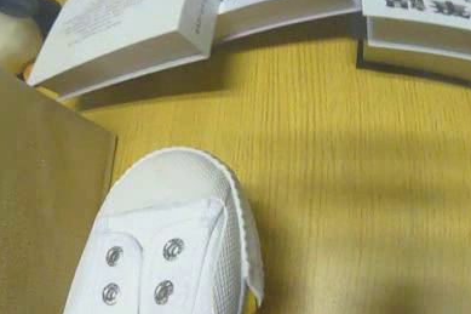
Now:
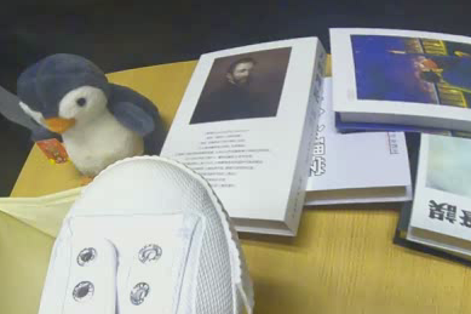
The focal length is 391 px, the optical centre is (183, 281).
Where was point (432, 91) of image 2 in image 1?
out of view
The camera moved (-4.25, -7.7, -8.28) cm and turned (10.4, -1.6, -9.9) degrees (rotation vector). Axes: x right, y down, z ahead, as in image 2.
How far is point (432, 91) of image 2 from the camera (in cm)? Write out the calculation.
In image 1: out of view, so can't triangulate
Depth by eye ≈ 26.7 cm
